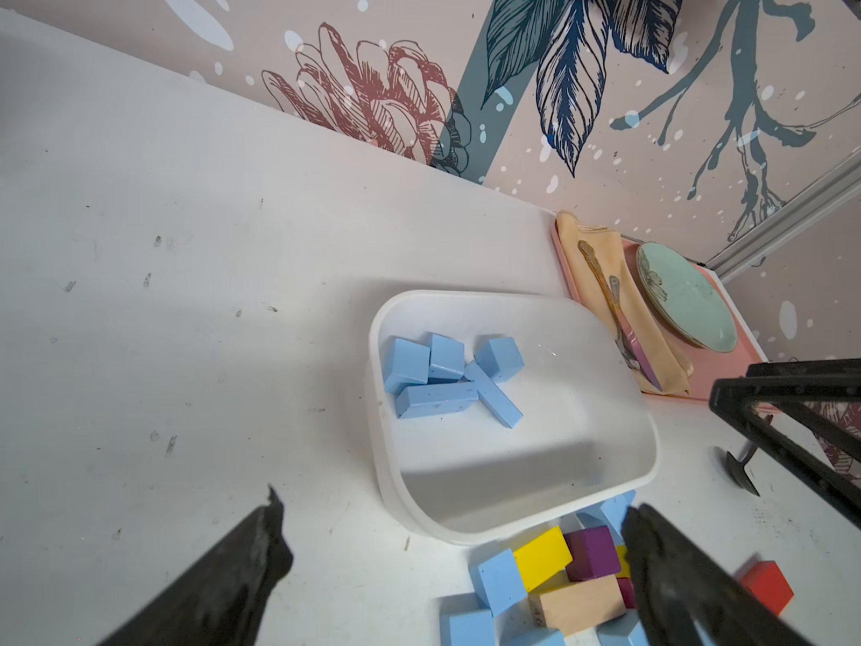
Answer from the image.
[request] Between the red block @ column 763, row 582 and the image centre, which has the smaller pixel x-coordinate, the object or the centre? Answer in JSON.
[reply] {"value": "the centre"}
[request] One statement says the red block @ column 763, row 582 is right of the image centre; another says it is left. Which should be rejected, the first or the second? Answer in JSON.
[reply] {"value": "the second"}
